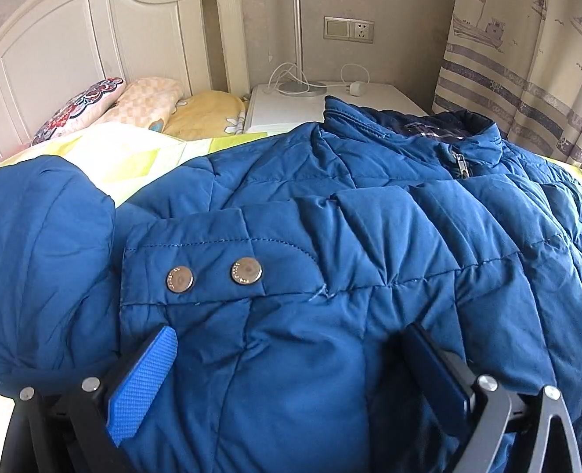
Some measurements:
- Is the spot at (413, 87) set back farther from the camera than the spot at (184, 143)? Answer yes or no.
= Yes
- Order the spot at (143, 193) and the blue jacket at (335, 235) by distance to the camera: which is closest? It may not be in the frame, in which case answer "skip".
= blue jacket at (335, 235)
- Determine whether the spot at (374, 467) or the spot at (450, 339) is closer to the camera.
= spot at (374, 467)
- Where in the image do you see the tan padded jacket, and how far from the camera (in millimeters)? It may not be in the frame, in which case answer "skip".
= skip
